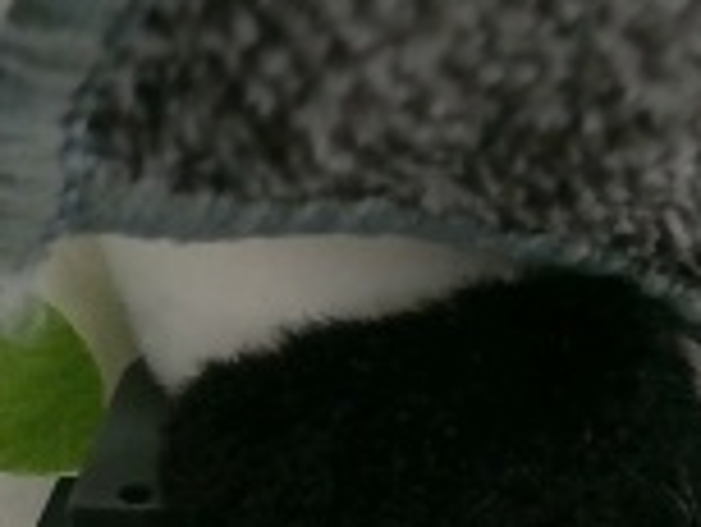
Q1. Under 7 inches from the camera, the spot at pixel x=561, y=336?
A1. yes

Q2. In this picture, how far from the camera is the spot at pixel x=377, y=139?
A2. That's 2.8 inches.

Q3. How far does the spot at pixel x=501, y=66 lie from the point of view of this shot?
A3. About 2.7 inches from the camera.

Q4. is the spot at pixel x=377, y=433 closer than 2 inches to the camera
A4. no

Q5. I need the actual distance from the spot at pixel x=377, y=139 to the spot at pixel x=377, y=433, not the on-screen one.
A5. The distance is about 0.9 inches.

